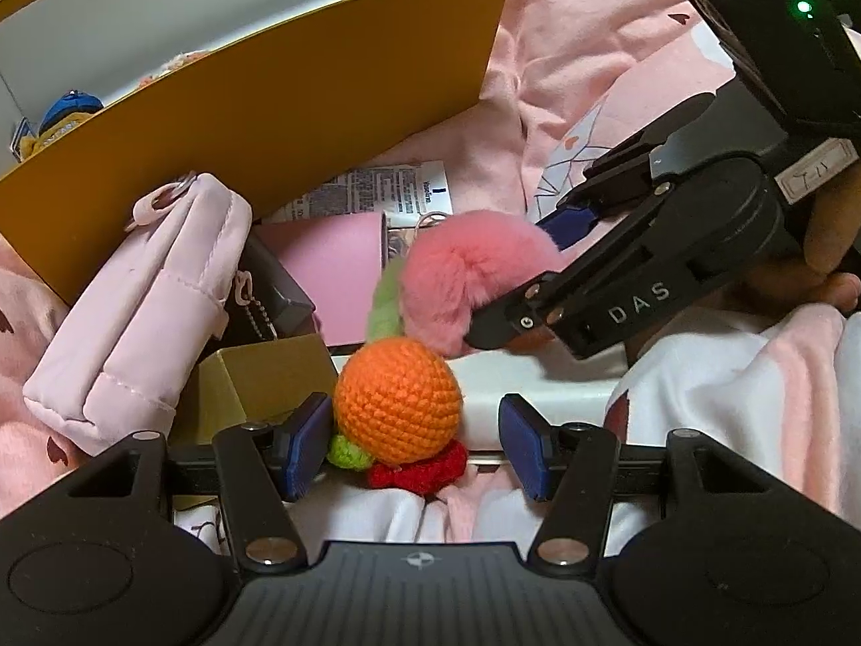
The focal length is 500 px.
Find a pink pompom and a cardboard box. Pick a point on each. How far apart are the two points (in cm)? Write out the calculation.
Pink pompom: pixel (458, 266), depth ≈ 19.6 cm
Cardboard box: pixel (348, 20), depth ≈ 20.3 cm
Difference in the image plane ≈ 12.4 cm
Depth difference = 20.3 - 19.6 = 0.7 cm
Distance = √(difference in the image plane² + depth difference²) = √(12.4² + 0.7²) = 12.4 cm
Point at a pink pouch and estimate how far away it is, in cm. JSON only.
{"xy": [111, 373], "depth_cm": 12.3}
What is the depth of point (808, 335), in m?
0.116
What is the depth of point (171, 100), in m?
0.171
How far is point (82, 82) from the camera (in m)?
0.302
